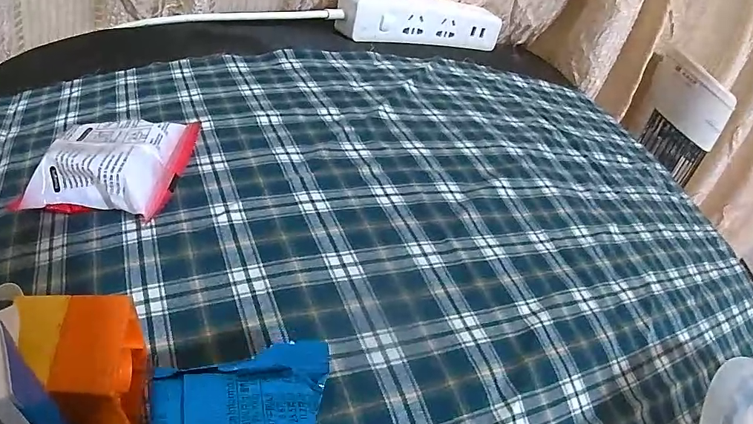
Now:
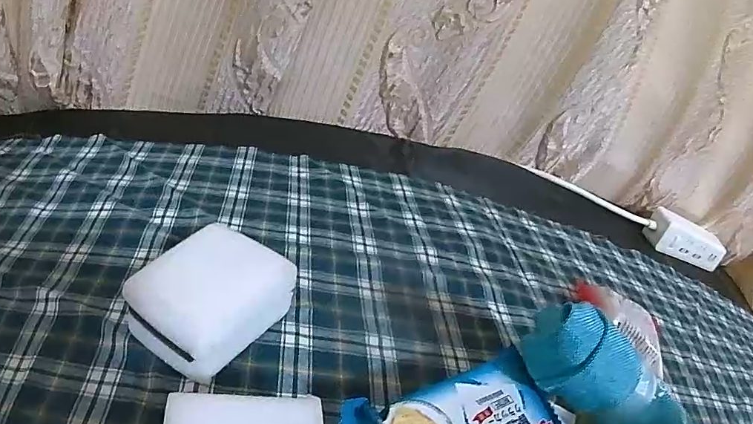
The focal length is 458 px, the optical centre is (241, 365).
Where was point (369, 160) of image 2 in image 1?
out of view
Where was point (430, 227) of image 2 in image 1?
out of view
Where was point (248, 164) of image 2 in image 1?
out of view
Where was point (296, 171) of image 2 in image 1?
out of view
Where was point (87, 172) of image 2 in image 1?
out of view
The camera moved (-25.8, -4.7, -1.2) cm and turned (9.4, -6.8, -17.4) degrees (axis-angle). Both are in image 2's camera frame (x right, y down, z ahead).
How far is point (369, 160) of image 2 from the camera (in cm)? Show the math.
Match in image 1: out of view, so can't triangulate
Estimated depth ≈ 31.9 cm
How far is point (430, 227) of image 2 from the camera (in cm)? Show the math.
Match in image 1: out of view, so can't triangulate
Estimated depth ≈ 27.0 cm
